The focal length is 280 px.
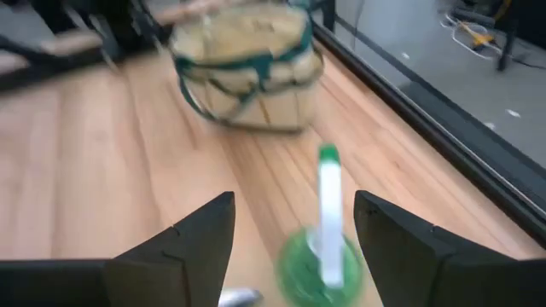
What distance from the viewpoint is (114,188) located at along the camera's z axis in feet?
1.314

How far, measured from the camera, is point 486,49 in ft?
6.095

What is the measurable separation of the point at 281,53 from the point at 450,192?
0.276 metres

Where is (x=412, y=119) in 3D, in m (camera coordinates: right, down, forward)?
(0.217, -0.054, 0.419)

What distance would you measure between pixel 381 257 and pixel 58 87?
27.38 inches

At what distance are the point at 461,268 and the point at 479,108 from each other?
6.291 ft

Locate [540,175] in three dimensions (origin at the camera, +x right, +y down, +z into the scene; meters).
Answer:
(1.247, 0.093, 1.263)

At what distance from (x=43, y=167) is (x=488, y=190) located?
643 millimetres

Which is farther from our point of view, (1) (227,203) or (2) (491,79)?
(2) (491,79)

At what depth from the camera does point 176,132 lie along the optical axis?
18.01 inches

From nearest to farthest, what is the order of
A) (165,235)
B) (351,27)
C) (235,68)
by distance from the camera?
(165,235), (235,68), (351,27)

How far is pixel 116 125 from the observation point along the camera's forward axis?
481mm

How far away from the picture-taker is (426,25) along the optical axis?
7.016 ft

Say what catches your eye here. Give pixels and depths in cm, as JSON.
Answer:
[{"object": "green spray bottle", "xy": [323, 248], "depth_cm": 18.0}]

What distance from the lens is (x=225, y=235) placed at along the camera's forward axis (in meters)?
0.088

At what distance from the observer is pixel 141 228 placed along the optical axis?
1.174 feet

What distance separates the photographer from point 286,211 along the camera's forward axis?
35.7 cm

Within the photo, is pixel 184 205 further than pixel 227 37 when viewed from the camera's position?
No
